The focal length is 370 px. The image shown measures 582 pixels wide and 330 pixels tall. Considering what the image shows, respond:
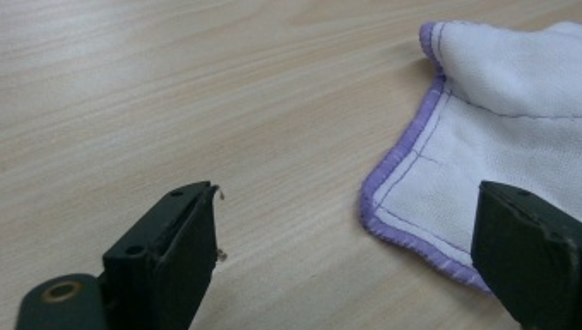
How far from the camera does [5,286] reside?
110mm

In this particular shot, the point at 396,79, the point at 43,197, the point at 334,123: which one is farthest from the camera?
the point at 396,79

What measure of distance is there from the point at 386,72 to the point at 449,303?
0.111m

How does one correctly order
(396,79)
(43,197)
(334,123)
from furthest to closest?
(396,79) > (334,123) > (43,197)

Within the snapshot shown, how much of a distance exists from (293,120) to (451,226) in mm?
75

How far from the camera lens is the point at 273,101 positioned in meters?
0.162

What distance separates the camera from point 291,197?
0.135m

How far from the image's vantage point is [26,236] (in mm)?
119

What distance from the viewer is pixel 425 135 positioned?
15.7cm

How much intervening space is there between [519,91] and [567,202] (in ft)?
0.171

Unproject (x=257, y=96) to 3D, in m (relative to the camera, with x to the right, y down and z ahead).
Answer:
(-0.014, -0.030, 0.163)

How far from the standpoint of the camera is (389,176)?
5.63 inches

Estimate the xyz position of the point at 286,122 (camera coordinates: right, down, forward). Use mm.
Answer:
(-1, -18, 156)

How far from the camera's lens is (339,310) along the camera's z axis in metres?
0.113

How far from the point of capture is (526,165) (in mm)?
154

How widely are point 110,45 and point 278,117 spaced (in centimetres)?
8.4

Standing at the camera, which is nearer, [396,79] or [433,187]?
[433,187]

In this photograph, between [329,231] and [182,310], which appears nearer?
[182,310]

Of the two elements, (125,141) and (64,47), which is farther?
(64,47)

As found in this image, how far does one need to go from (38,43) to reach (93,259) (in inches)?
4.28

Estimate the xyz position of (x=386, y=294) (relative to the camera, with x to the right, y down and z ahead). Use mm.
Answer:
(31, 42, 117)

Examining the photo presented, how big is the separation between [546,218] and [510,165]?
0.309ft

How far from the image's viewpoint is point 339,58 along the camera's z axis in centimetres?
18.3
